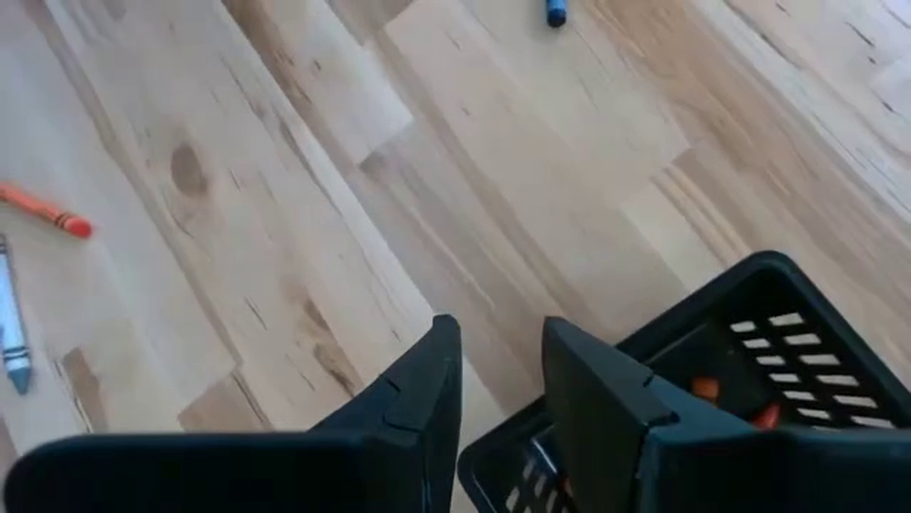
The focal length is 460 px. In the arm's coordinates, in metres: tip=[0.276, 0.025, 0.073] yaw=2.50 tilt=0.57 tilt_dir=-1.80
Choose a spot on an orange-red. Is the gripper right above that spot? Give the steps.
Orange-red: at (46, 211)
Spot straight below the gripper: (541, 332)
Gap right in the picture ≈ -0.259 m
Gap up in the picture ≈ 0.062 m
Picture right, in the arm's axes = (cos(yaw), sin(yaw)) = (cos(2.50), sin(2.50)) = (-0.801, 0.598)
Picture up, in the arm's axes = (-sin(yaw), cos(yaw)) = (-0.598, -0.801)
Move = gap right × picture right + gap up × picture up = -0.259 × (-0.801, 0.598) + 0.062 × (-0.598, -0.801) = (0.170, -0.205) m
Goal = tip + move = (0.276, 0.025) + (0.170, -0.205) = (0.446, -0.180) m
Distance to move = √(0.170² + (-0.205)²) = 0.266 m
Lined up (within 0.02 m)? 0.266 ≥ 0.02, so no
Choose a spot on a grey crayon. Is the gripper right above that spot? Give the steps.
Grey crayon: at (12, 328)
Spot straight below the gripper: (541, 332)
Gap right in the picture ≈ -0.272 m
Gap up in the picture ≈ 0.002 m
Picture right, in the arm's axes = (cos(yaw), sin(yaw)) = (cos(2.50), sin(2.50)) = (-0.801, 0.598)
Picture up, in the arm's axes = (-sin(yaw), cos(yaw)) = (-0.598, -0.801)
Move = gap right × picture right + gap up × picture up = -0.272 × (-0.801, 0.598) + 0.002 × (-0.598, -0.801) = (0.217, -0.164) m
Goal = tip + move = (0.276, 0.025) + (0.217, -0.164) = (0.493, -0.139) m
Distance to move = √(0.217² + (-0.164)²) = 0.272 m
Lined up (within 0.02 m)? 0.272 ≥ 0.02, so no
